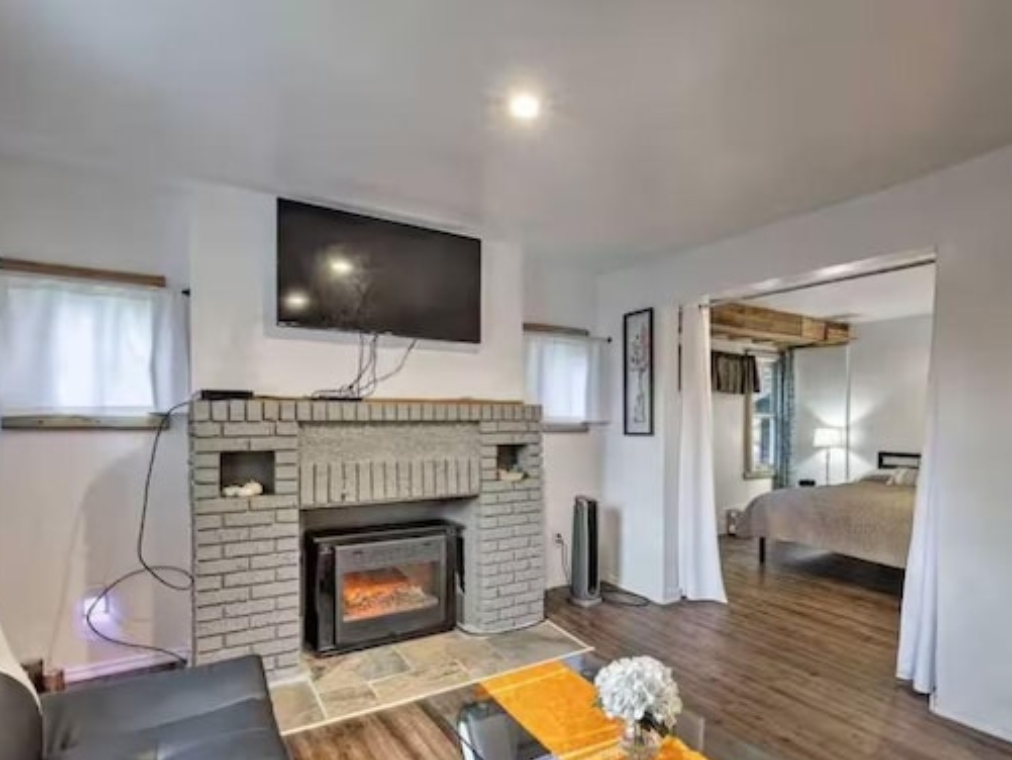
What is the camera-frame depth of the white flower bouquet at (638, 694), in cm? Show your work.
Opposite edges: (597, 695), (680, 695)
True span parallel to the image plane ≈ 21.1 cm
Span in the image = 680 - 597 = 83 px
Focal length ≈ 600 px
Depth = focal length * true span / span in the image = 600 * 21.1 / 83 = 152.5 cm
